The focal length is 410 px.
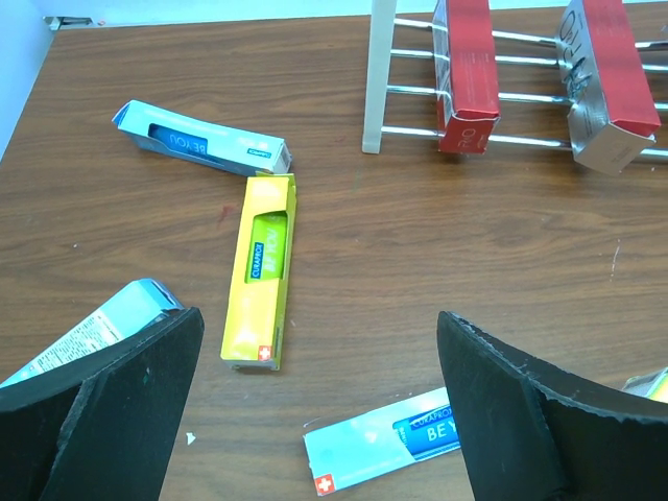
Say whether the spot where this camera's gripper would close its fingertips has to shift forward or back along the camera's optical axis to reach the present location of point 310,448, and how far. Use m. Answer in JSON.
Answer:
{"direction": "forward", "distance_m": 0.105}

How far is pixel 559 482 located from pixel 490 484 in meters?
0.036

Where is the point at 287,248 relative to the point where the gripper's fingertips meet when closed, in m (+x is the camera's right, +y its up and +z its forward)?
(-0.036, 0.029, 0.192)

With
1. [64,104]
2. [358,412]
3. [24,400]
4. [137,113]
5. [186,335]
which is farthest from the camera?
[64,104]

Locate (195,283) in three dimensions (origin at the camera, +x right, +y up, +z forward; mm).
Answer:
(-123, -25, 344)

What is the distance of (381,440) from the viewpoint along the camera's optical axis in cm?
25.5

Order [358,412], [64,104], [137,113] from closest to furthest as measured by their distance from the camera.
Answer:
1. [358,412]
2. [137,113]
3. [64,104]

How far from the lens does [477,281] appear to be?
342 mm

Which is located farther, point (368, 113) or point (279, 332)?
point (368, 113)

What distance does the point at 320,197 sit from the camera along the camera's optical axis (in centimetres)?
38.4

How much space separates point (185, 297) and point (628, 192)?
41.7cm

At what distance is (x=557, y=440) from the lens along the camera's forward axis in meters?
0.069

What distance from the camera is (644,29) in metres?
0.492

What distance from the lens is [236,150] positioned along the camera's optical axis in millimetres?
362

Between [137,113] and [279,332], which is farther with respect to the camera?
[137,113]

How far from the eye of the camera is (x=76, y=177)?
399mm

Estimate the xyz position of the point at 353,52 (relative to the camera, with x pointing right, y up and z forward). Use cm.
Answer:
(1.5, 23.9, 48.1)

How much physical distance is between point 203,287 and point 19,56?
41.3 cm

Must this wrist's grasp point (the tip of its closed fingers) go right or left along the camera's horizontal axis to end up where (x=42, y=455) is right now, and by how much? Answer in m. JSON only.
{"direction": "left", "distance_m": 0.043}

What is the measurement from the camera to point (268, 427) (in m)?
0.290

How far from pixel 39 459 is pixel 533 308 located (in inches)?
13.18

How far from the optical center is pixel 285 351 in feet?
1.036

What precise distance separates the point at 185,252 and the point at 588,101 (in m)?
0.380

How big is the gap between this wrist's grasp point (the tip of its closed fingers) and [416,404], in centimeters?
15.1

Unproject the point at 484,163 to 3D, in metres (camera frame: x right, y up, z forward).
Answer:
(0.142, 0.090, 0.401)

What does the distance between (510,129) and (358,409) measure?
1.045 feet

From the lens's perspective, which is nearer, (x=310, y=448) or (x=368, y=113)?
(x=310, y=448)
